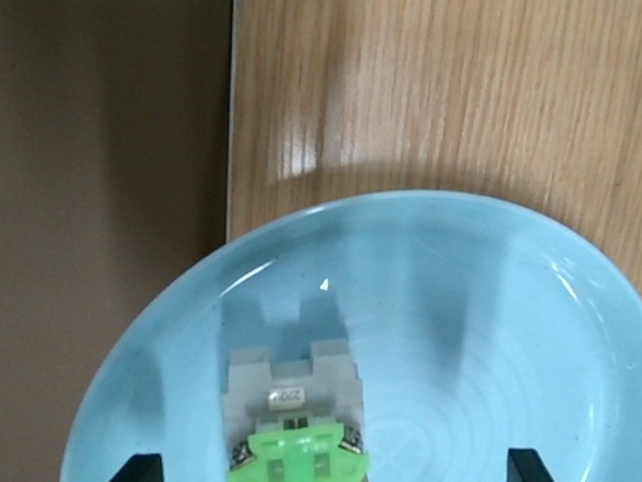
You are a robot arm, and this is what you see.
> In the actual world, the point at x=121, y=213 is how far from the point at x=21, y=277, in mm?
They're about 64 mm apart.
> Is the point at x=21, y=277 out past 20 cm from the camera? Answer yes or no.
yes
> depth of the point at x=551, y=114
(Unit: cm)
I'd say 16.6 cm.
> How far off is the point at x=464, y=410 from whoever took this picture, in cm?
Estimated at 19.0 cm.
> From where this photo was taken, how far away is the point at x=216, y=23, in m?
Approximately 0.297 m.
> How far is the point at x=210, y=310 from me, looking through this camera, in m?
It's 0.153 m away.
